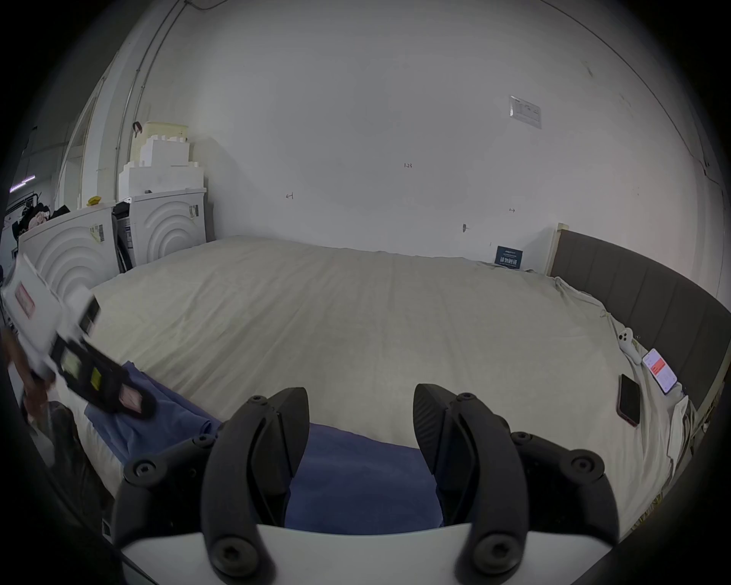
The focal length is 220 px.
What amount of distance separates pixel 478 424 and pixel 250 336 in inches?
14.87

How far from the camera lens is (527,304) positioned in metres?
0.562

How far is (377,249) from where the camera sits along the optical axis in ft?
3.788

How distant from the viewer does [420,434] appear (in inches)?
3.91

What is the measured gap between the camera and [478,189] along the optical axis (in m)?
0.958

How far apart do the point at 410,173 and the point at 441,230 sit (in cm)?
33.9

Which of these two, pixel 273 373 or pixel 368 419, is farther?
pixel 273 373

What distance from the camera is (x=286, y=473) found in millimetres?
67

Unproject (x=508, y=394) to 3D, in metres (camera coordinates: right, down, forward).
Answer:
(0.222, 0.158, 0.267)

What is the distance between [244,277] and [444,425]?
0.648m

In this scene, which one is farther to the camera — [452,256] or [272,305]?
[452,256]

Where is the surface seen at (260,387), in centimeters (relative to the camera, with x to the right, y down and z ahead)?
(-14.4, 12.9, 25.5)

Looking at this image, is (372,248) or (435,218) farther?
(372,248)

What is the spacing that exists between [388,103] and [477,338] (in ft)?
3.843

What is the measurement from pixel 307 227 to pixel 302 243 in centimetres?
9.1

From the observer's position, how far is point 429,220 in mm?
1061

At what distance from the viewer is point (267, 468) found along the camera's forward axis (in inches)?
2.18

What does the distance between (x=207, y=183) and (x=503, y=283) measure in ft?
5.973

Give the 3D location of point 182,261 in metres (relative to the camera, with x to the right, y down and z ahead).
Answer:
(-0.756, -0.132, 0.682)

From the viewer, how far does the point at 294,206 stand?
112.5cm

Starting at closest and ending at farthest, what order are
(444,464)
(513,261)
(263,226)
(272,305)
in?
(444,464), (272,305), (513,261), (263,226)

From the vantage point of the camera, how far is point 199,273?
581 mm

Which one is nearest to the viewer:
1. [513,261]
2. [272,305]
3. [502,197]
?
[272,305]
